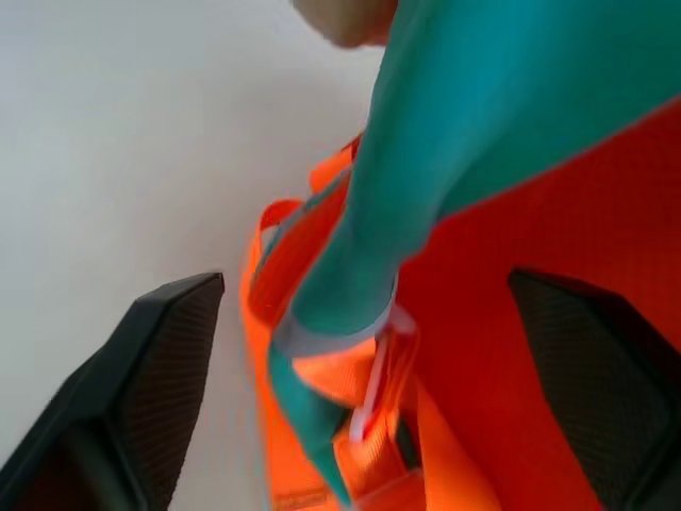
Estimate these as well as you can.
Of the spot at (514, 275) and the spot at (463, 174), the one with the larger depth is the spot at (514, 275).
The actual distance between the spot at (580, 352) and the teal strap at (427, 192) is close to forty millimetres.
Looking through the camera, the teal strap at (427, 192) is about sixty-nine millimetres away.
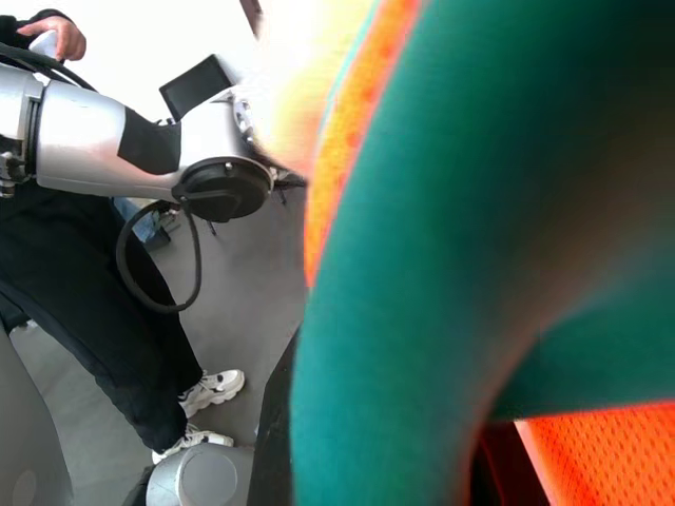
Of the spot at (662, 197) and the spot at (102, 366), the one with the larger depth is the spot at (102, 366).
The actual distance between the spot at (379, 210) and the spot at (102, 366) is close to one thousand thirty-seven millimetres.
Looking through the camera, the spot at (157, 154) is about two hundred eighty-two millimetres away.
